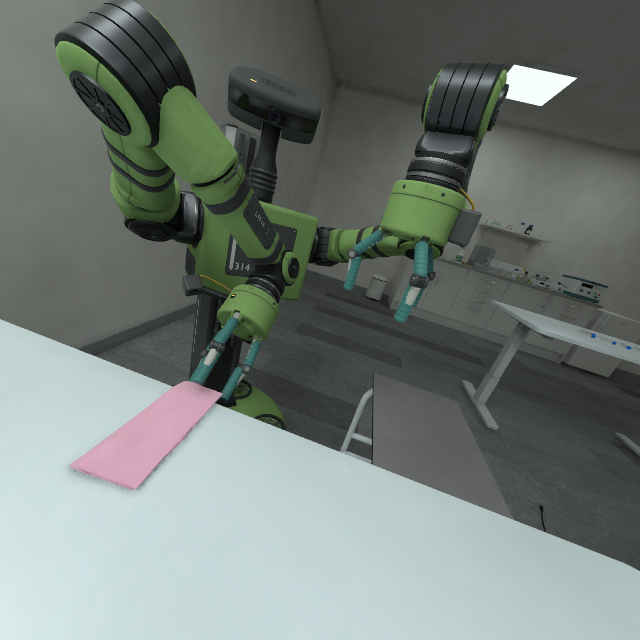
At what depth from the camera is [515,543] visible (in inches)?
10.22

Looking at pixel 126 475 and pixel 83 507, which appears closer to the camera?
pixel 83 507

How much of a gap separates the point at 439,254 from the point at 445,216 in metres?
0.265

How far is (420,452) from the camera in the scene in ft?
1.640

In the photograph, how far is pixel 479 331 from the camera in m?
3.855

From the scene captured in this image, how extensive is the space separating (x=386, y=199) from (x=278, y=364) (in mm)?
3378

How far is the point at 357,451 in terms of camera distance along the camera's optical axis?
1.286 meters

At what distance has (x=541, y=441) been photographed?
5.902ft

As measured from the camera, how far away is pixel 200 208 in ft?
1.733

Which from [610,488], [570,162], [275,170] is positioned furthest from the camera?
[570,162]

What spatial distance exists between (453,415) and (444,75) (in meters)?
0.649

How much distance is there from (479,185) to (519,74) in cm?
134.2

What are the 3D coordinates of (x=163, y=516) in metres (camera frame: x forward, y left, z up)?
(0.202, 0.121, -0.152)

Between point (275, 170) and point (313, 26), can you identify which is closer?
point (275, 170)

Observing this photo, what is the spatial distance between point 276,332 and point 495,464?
1.708m

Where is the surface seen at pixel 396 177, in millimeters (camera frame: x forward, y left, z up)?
(3916, -1146, 2134)

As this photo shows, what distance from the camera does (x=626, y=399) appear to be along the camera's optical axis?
3086 millimetres

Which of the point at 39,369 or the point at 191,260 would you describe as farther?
the point at 191,260

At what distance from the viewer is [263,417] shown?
100.4 centimetres

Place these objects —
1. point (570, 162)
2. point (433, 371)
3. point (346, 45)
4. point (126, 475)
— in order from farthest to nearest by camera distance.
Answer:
point (570, 162) > point (346, 45) > point (433, 371) > point (126, 475)

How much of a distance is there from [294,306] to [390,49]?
2.884 metres

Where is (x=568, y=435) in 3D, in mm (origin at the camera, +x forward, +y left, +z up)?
(1970, -1872, -870)

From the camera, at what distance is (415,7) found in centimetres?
217.2
